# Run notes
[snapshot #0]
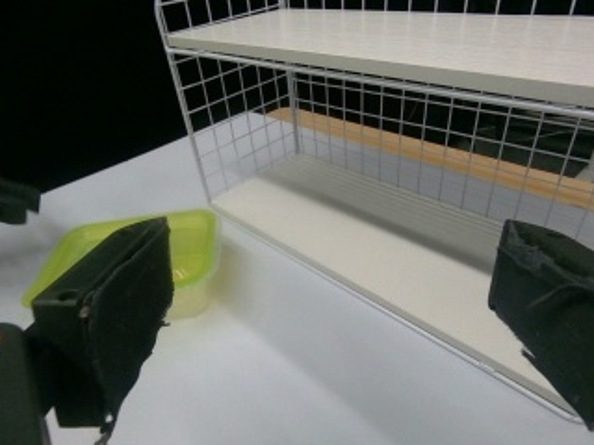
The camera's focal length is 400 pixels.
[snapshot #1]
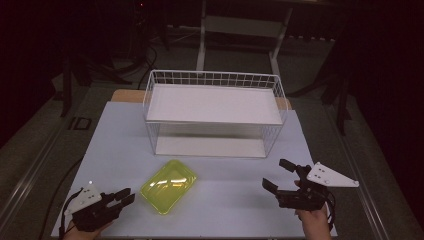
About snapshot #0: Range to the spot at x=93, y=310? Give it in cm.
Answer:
About 6.3 cm.
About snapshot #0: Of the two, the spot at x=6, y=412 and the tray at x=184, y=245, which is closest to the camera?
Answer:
The spot at x=6, y=412.
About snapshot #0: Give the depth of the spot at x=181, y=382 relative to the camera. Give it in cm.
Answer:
29.9 cm.
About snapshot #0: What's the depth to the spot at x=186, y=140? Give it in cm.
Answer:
68.1 cm or so.
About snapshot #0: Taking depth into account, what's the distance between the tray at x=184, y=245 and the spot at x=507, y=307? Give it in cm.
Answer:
Roughly 35.1 cm in a straight line.
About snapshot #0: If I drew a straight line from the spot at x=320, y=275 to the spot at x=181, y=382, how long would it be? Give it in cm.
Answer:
roughly 15.2 cm
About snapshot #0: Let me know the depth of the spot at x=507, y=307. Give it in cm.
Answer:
Approximately 8.7 cm.
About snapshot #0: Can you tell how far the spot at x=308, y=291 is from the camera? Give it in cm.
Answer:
36.4 cm.
